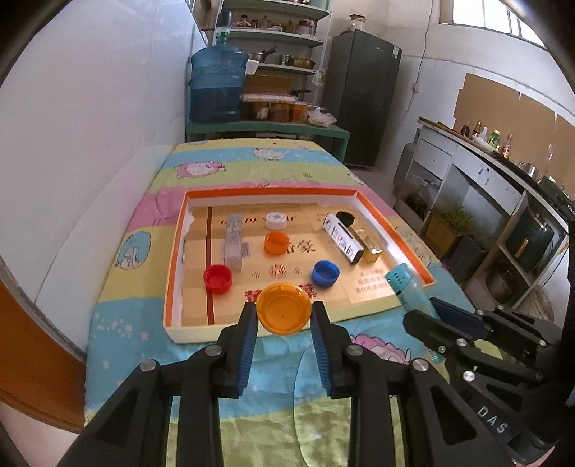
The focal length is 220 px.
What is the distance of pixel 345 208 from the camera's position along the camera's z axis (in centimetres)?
38.2

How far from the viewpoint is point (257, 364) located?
17.2cm

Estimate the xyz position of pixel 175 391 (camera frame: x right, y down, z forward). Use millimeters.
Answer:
(-41, 53, 64)

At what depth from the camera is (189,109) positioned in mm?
797

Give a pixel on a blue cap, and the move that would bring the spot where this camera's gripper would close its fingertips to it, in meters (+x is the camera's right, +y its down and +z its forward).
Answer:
[325,273], offset (0.048, -0.009, 0.123)

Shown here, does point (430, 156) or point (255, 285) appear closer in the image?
point (255, 285)

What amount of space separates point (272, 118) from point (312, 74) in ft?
4.22

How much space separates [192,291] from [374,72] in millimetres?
2273

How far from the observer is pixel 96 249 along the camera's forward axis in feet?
0.66

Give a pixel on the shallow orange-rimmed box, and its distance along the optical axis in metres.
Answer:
[273,192], 0.349 metres

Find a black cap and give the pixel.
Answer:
(346, 217)

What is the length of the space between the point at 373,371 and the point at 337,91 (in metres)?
2.20

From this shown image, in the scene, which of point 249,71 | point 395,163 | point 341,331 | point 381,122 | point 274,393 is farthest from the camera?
point 395,163

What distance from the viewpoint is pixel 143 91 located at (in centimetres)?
29.3

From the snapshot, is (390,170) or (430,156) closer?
(430,156)

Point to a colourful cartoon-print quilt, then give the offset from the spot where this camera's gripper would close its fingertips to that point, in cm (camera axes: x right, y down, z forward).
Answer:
(252, 161), offset (-8.0, -25.6, 38.2)

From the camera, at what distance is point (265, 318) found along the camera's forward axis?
0.12 meters

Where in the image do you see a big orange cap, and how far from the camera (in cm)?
(284, 309), 12.4 cm

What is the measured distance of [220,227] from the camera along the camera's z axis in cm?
29.7

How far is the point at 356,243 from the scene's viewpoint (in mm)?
271

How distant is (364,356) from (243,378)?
4.7 centimetres

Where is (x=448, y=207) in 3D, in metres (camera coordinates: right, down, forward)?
(1.090, -0.293, 1.151)

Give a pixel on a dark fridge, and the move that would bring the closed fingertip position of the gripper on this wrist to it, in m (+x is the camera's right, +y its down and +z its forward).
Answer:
[363, 93], offset (0.735, -1.503, 1.445)
